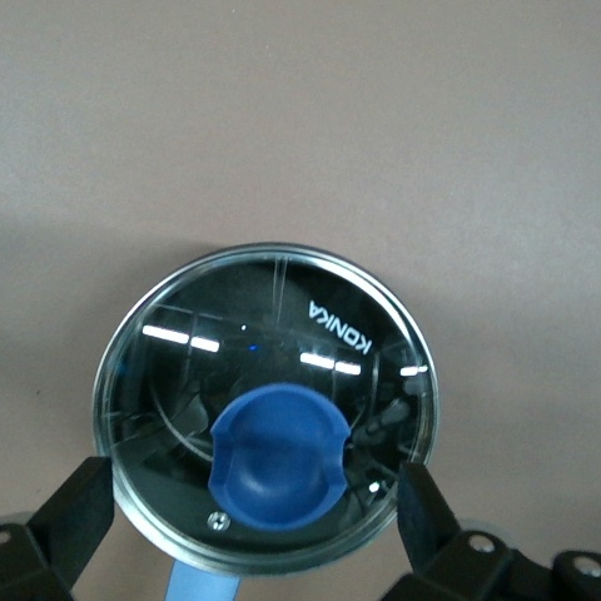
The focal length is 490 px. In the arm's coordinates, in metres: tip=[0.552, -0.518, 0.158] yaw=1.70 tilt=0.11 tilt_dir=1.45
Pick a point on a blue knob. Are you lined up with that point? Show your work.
Blue knob: at (278, 456)
Going straight down, the gripper lands at: (254, 465)
Gap right in the picture ~ 0.009 m
Gap up in the picture ~ 0.003 m
Picture right, in the arm's axes = (cos(yaw), sin(yaw)) = (cos(1.70), sin(1.70)) = (-0.129, 0.992)
Picture up, in the arm's axes = (-sin(yaw), cos(yaw)) = (-0.992, -0.129)
Move = gap right * picture right + gap up * picture up = 0.009 * (-0.129, 0.992) + 0.003 * (-0.992, -0.129) = (-0.004, 0.009) m
New position = tip + move = (0.552, -0.518) + (-0.004, 0.009) = (0.548, -0.509) m
Length of the move = sqrt((-0.004)**2 + 0.009**2) = 0.010 m
Lined up (within 0.02 m)? 0.010 < 0.02, so yes
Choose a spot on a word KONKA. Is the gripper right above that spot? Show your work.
Word KONKA: at (341, 329)
Going straight down, the gripper lands at: (254, 465)
Gap right in the picture ~ 0.044 m
Gap up in the picture ~ 0.043 m
Picture right, in the arm's axes = (cos(yaw), sin(yaw)) = (cos(1.70), sin(1.70)) = (-0.129, 0.992)
Picture up, in the arm's axes = (-sin(yaw), cos(yaw)) = (-0.992, -0.129)
Move = gap right * picture right + gap up * picture up = 0.044 * (-0.129, 0.992) + 0.043 * (-0.992, -0.129) = (-0.048, 0.038) m
New position = tip + move = (0.552, -0.518) + (-0.048, 0.038) = (0.504, -0.480) m
Length of the move = sqrt((-0.048)**2 + 0.038**2) = 0.061 m
Lined up (within 0.02 m)? 0.061 >= 0.02, so no
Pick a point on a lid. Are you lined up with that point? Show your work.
Lid: at (266, 426)
Going straight down, the gripper lands at: (254, 465)
Gap right in the picture ~ 0.005 m
Gap up in the picture ~ 0.014 m
Picture right, in the arm's axes = (cos(yaw), sin(yaw)) = (cos(1.70), sin(1.70)) = (-0.129, 0.992)
Picture up, in the arm's axes = (-sin(yaw), cos(yaw)) = (-0.992, -0.129)
Move = gap right * picture right + gap up * picture up = 0.005 * (-0.129, 0.992) + 0.014 * (-0.992, -0.129) = (-0.015, 0.003) m
New position = tip + move = (0.552, -0.518) + (-0.015, 0.003) = (0.537, -0.515) m
Length of the move = sqrt((-0.015)**2 + 0.003**2) = 0.015 m
Lined up (within 0.02 m)? 0.015 < 0.02, so yes
